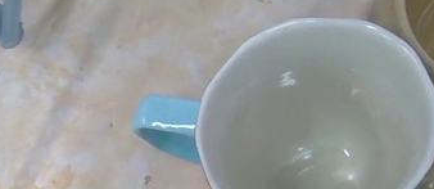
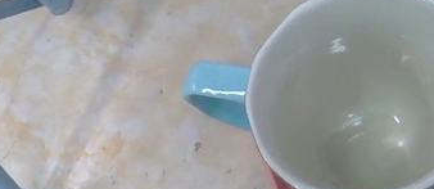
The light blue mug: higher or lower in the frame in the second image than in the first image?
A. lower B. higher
B
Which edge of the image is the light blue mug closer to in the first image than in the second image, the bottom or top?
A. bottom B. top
A
